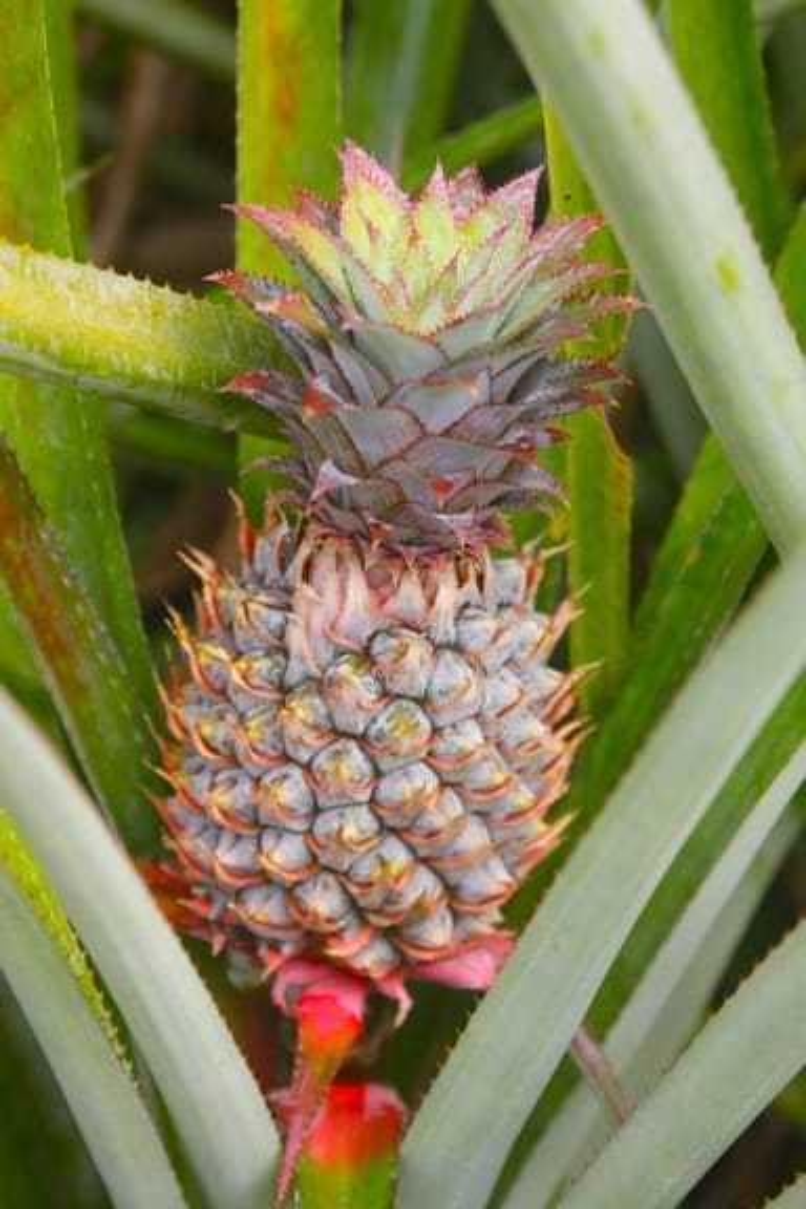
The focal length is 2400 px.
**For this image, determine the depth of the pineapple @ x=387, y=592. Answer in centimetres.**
71.8 cm

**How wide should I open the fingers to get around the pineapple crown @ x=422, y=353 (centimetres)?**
11.9 cm

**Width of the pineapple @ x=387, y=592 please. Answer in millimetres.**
112 mm

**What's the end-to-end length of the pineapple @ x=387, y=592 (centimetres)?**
23.9 cm

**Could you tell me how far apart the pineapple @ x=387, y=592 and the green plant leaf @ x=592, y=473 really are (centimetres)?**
9.2 cm

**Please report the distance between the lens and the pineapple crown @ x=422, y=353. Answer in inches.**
26.8 in

